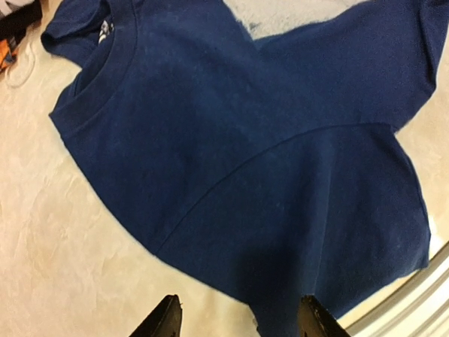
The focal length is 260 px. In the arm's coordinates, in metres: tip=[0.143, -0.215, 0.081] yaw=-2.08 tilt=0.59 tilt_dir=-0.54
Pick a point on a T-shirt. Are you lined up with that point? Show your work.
T-shirt: pixel (248, 157)
Where the gripper would land: (237, 270)
Error right in the picture: about 0.007 m
Error up in the picture: about 0.078 m
Picture right, in the arm's axes = (cos(yaw), sin(yaw)) = (cos(-2.08), sin(-2.08)) = (-0.487, -0.873)
Picture up, in the arm's axes = (-sin(yaw), cos(yaw)) = (0.873, -0.487)
Move = error right * picture right + error up * picture up = 0.007 * (-0.487, -0.873) + 0.078 * (0.873, -0.487) = (0.065, -0.044) m
New position = tip + move = (0.143, -0.215) + (0.065, -0.044) = (0.208, -0.259) m
Distance to move = sqrt(0.065^2 + (-0.044)^2) = 0.078 m
Lined up (within 0.02 m)? 0.078 >= 0.02, so no
